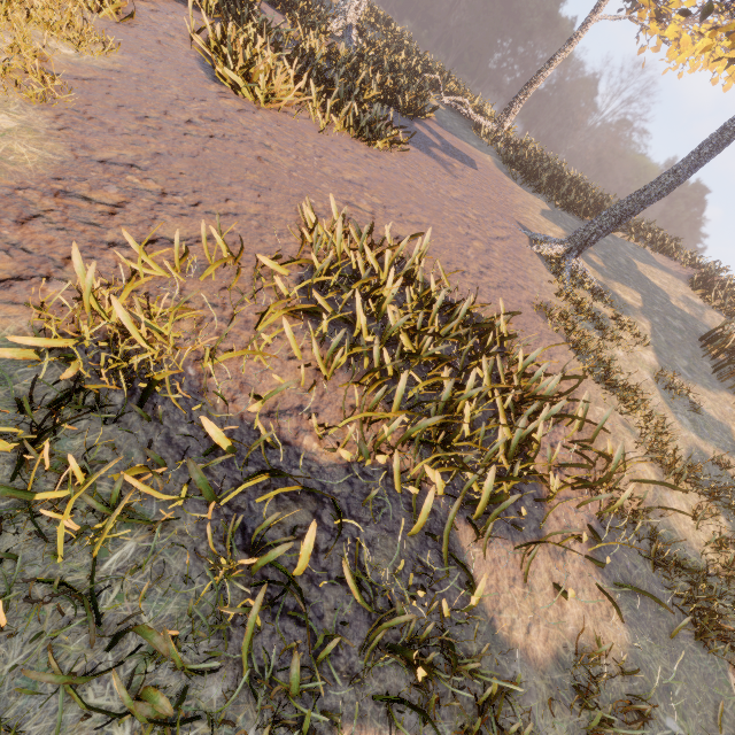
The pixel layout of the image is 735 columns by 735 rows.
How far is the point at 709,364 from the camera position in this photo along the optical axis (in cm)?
1229

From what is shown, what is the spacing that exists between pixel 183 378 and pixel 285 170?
5821mm

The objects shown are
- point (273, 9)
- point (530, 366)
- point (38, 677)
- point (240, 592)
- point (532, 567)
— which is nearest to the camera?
point (38, 677)

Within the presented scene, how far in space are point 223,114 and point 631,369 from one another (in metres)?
11.6

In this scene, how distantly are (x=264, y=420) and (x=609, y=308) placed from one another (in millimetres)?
12364

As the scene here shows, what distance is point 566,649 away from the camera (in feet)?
12.7

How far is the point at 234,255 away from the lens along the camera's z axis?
211 inches

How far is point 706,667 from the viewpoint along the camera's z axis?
4590 mm

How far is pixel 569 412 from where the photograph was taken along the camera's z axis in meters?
6.38

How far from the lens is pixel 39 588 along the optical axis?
95.0 inches

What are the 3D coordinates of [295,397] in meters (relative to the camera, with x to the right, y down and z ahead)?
(-0.84, 0.36, 4.31)

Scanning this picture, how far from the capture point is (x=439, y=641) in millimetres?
3389

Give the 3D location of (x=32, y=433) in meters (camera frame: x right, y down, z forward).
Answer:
(-2.56, 0.51, 2.81)

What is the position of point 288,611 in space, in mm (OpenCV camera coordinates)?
(-586, 1818, 2738)

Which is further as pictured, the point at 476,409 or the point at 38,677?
the point at 476,409

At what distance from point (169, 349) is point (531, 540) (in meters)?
4.84

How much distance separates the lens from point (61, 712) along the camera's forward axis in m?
1.95

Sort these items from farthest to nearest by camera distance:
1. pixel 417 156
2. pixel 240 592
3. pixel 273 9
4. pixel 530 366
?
pixel 273 9 → pixel 417 156 → pixel 530 366 → pixel 240 592

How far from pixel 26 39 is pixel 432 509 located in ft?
36.3

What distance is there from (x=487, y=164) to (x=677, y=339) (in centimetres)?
1179

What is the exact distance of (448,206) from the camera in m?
11.5

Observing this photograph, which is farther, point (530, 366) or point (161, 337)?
point (530, 366)

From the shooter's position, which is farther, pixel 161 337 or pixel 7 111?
pixel 7 111
